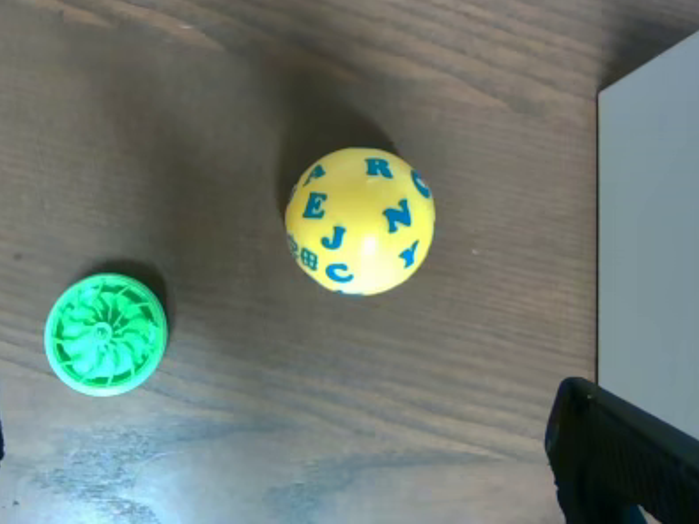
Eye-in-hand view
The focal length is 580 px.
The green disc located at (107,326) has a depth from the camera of 25 cm.
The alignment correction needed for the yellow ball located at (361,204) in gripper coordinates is 4 cm to the right and 3 cm down.
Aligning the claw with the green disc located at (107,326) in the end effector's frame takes 7 cm to the left and 8 cm down.
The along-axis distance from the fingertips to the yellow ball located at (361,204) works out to 14 cm.
